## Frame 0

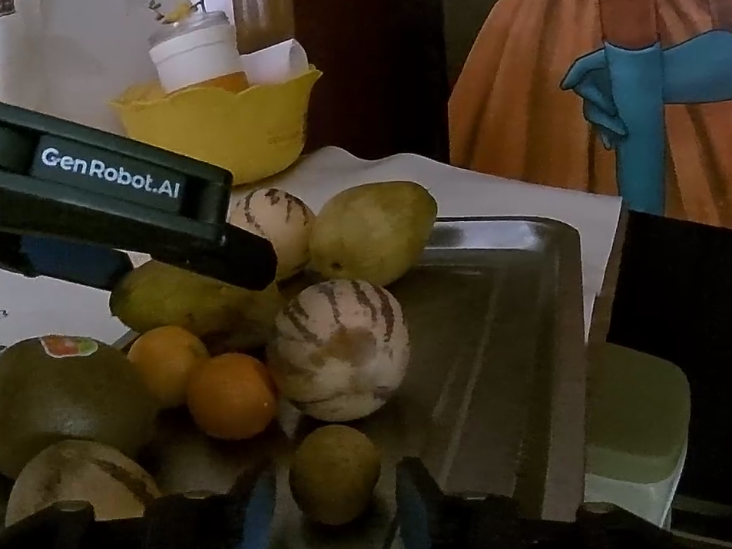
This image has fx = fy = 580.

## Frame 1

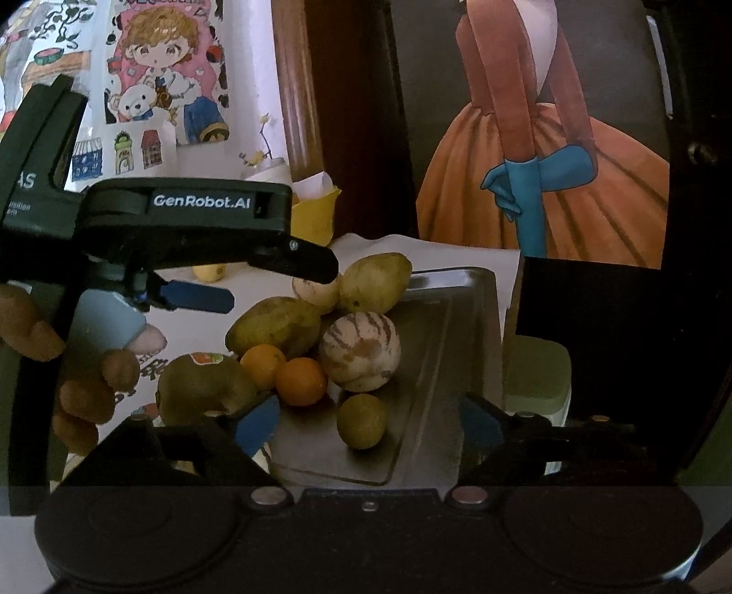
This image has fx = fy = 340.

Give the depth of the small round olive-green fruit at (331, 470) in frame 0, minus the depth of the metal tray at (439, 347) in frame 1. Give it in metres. -0.09 meters
